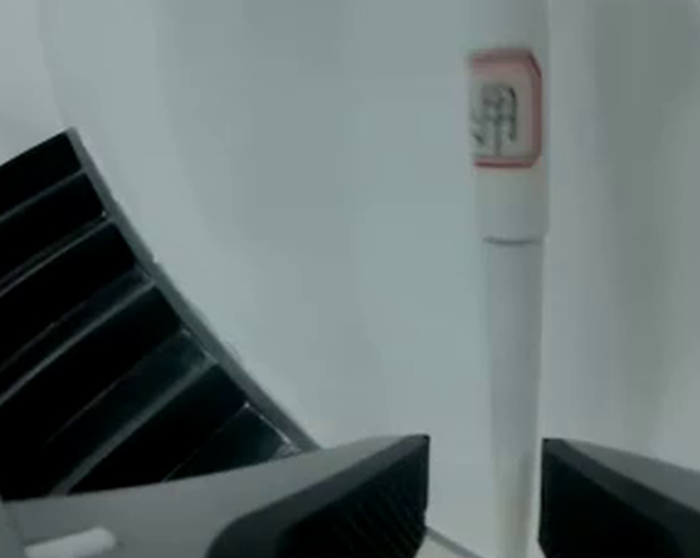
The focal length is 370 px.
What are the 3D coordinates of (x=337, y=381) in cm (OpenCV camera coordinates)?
(-1.4, 9.7, 36.0)

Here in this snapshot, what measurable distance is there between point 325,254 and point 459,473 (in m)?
0.207

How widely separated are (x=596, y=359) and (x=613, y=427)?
0.043 meters

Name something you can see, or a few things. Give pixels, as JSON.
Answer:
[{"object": "white broom", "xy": [506, 130]}]

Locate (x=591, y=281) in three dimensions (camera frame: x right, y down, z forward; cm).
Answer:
(9.3, 0.2, 12.2)

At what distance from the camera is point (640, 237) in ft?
0.335

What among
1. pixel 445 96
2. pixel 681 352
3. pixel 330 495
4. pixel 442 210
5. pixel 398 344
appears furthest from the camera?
pixel 398 344

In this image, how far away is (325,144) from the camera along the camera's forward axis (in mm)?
222

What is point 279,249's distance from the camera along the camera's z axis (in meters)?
0.328

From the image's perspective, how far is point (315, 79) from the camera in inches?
8.03

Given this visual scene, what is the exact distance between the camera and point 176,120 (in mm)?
399

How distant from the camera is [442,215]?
0.575ft

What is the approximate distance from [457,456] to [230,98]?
0.332 m

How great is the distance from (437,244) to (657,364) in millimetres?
120

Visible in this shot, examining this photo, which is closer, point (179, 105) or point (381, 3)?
point (381, 3)

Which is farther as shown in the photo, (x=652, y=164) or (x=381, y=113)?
(x=381, y=113)

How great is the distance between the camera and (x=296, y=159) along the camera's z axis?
251mm

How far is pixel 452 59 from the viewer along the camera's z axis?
0.131 m
